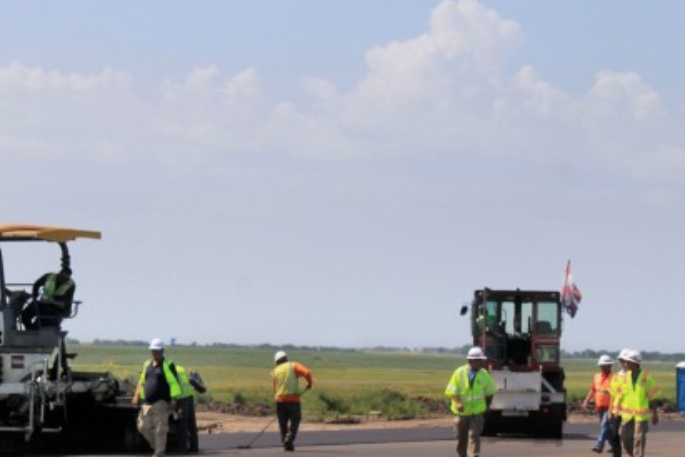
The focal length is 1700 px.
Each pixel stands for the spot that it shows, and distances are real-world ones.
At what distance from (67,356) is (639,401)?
872cm

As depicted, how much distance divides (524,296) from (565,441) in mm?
3779

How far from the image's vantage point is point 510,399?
34.9m

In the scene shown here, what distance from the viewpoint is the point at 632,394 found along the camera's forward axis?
80.5ft

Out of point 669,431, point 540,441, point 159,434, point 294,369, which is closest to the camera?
point 159,434

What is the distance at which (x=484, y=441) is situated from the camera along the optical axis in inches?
1305

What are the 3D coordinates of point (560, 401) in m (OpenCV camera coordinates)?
(4.48, 3.54, 34.85)

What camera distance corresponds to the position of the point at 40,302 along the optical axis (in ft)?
86.2

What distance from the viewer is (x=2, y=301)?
25.9 m

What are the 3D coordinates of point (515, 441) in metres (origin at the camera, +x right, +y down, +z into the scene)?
(3.41, 4.18, 33.40)

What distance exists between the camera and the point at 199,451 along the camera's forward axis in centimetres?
2743

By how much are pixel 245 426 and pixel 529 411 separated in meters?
6.59

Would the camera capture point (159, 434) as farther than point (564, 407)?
No

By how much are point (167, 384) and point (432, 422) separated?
1918 centimetres

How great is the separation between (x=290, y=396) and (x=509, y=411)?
810cm

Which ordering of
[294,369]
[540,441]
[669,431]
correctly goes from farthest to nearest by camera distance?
[669,431] > [540,441] > [294,369]

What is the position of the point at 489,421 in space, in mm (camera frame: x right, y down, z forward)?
(3072, 4032, 35587)

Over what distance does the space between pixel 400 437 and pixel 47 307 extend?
960 cm

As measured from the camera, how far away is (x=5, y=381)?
2535 cm

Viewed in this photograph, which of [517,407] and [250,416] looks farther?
[250,416]

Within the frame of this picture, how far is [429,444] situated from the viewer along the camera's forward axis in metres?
31.1

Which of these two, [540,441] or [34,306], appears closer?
[34,306]

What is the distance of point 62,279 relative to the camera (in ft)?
86.7
